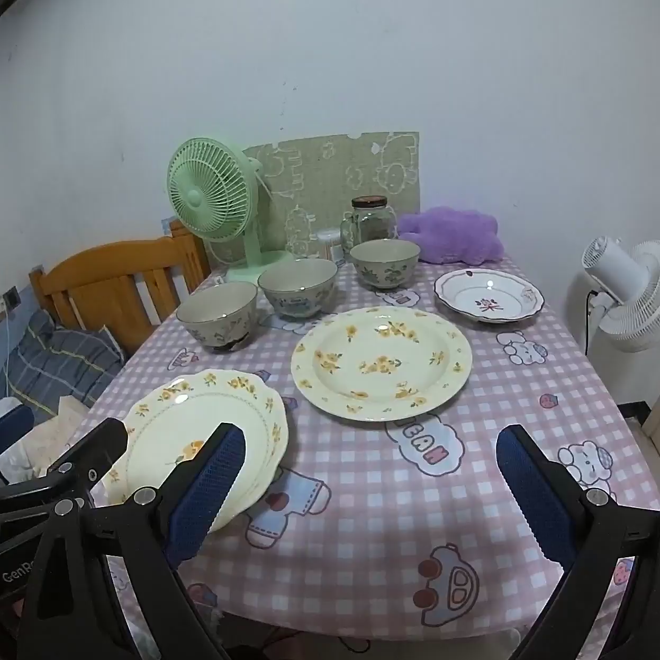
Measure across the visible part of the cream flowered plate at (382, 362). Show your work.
Physical size ≈ 19.6 cm
Opposite edges: (293, 375), (471, 352)
Size in pixels = √((471 − 293)² + (375 − 352)²) = 179 px
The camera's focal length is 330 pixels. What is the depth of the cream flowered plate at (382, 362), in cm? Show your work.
Distance = focal length × physical size / size in pixels = 330 × 19.6 / 179 = 36.1 cm
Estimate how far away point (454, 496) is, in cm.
24.4
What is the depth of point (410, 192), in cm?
66.7
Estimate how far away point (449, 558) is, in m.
0.197
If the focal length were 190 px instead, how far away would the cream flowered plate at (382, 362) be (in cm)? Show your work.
Distance = focal length × physical size / size in pixels = 190 × 19.6 / 179 = 20.8 cm
